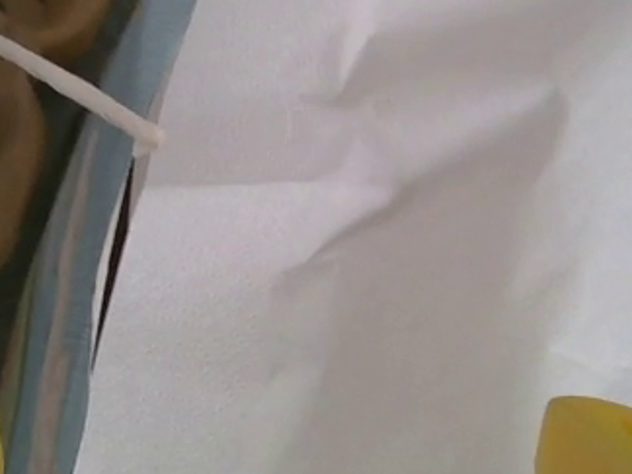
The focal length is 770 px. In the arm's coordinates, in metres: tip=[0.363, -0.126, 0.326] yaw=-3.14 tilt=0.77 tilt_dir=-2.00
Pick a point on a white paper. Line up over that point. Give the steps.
White paper: pixel (463, 203)
Spot straight below the gripper: (34, 355)
Offset right in the picture ~ 0.059 m
Offset up in the picture ~ 0.037 m
Picture right, in the arm's axes = (cos(yaw), sin(yaw)) = (cos(-3.14), sin(-3.14)) = (-1.000, -0.002)
Picture up, in the arm's axes = (-sin(yaw), cos(yaw)) = (0.002, -1.000)
Move = offset right * picture right + offset up * picture up = 0.059 * (-1.000, -0.002) + 0.037 * (0.002, -1.000) = (-0.059, -0.037) m
Target = tip + move = (0.363, -0.126) + (-0.059, -0.037) = (0.304, -0.163) m
Distance to move = sqrt((-0.059)**2 + (-0.037)**2) = 0.070 m
Lined up already (within 0.02 m)? 0.070 >= 0.02, so no
